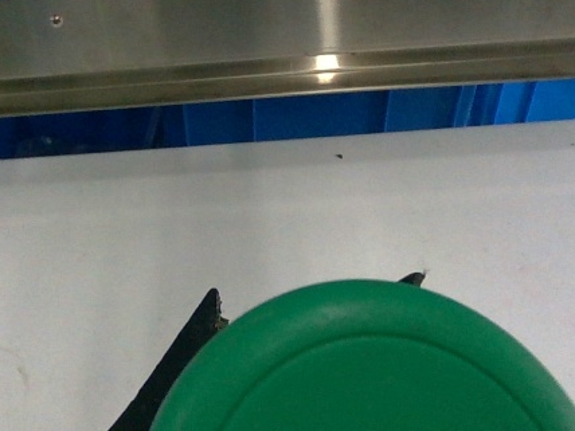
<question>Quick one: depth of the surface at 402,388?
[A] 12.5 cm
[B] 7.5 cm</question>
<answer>B</answer>
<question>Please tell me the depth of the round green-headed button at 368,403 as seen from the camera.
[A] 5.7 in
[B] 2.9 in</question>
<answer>B</answer>
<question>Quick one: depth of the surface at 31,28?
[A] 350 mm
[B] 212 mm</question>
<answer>A</answer>
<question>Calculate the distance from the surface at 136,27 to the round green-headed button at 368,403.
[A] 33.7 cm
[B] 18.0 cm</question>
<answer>A</answer>
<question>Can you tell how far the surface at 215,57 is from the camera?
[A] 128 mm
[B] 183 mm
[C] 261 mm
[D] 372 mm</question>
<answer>D</answer>
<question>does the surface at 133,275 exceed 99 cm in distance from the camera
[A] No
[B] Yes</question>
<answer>A</answer>
